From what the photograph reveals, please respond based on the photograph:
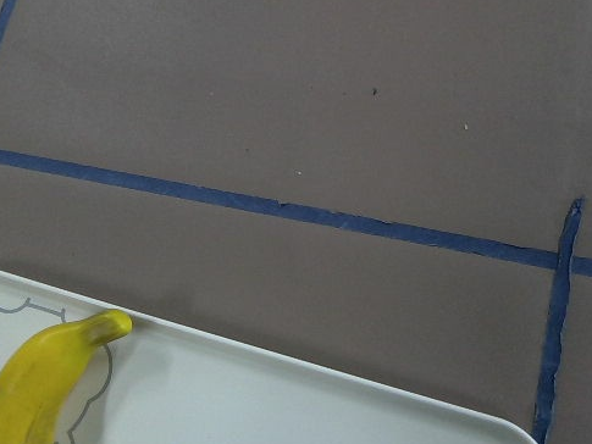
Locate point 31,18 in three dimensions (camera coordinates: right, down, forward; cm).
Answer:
(-19.3, -14.8, 41.7)

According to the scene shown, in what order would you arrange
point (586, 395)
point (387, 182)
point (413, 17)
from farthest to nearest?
point (413, 17), point (387, 182), point (586, 395)

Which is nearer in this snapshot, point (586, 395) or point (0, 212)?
point (586, 395)

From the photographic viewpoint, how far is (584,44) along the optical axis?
0.344 metres

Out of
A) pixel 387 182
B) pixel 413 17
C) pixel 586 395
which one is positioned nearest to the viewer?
pixel 586 395

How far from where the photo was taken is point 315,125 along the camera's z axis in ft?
1.183

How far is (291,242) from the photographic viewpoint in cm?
34.4

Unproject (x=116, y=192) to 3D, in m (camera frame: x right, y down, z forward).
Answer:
(-0.117, -0.019, 0.372)

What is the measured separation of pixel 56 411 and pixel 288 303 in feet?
0.483

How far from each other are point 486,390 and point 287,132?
19.3 cm

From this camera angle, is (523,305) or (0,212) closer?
(523,305)

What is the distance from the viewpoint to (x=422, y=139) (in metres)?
0.346

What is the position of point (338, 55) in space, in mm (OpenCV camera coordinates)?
(28, -108, 370)

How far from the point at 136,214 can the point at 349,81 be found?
161 millimetres

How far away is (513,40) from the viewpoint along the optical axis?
0.353m

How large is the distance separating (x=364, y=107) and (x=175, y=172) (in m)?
0.128

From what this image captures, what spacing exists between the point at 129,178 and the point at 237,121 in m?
0.080

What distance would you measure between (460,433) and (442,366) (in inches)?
1.41

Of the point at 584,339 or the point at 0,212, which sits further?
the point at 0,212

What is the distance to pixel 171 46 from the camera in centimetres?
39.2

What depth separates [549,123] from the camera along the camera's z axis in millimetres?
336

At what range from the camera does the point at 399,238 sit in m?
0.334

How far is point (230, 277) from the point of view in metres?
0.346
